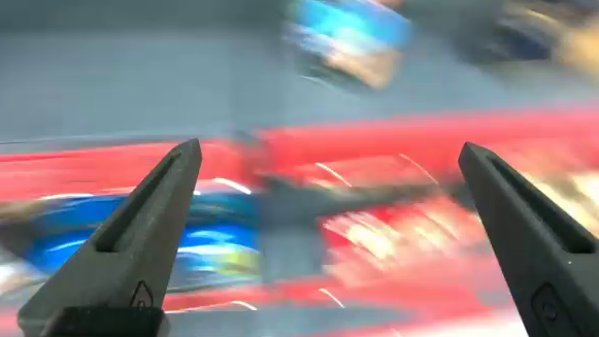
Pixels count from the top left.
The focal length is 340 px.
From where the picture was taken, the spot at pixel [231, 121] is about 0.287m away.
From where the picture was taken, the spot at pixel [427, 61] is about 0.335m away.
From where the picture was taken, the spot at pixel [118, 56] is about 0.325m away.
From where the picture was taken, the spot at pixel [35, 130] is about 0.269m away.
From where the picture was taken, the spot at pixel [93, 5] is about 0.369m away.
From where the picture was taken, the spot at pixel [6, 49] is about 0.319m away.
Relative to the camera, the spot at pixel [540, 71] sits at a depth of 0.329m.
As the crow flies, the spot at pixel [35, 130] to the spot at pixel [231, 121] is 0.151m.
